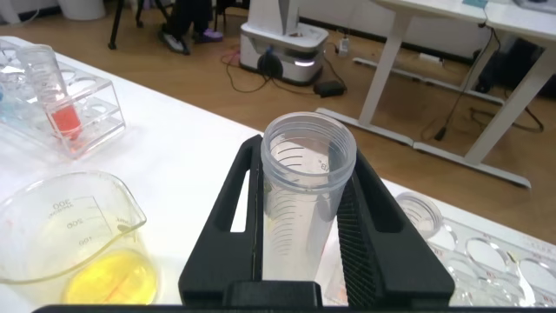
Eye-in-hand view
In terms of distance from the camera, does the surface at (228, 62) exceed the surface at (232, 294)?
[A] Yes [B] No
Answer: [A] Yes
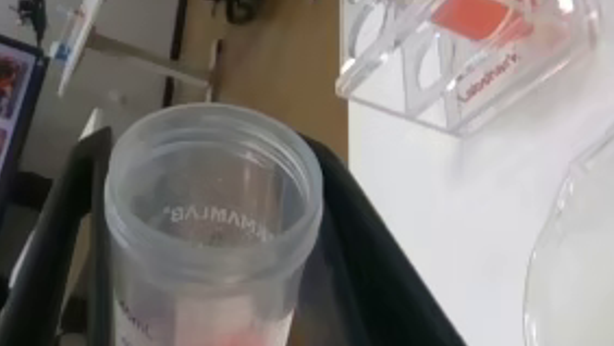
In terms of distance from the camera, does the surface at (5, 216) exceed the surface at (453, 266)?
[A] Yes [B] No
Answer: [A] Yes
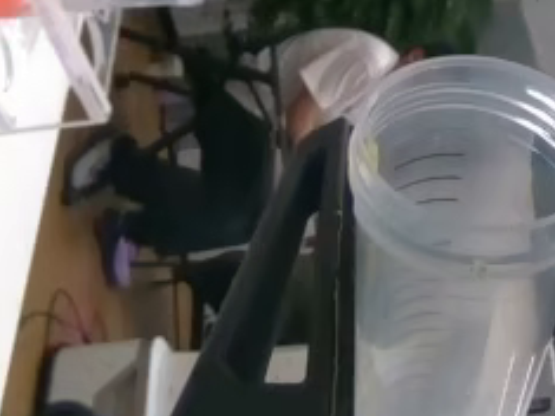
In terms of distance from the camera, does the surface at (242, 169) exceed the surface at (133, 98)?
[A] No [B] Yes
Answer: [A] No
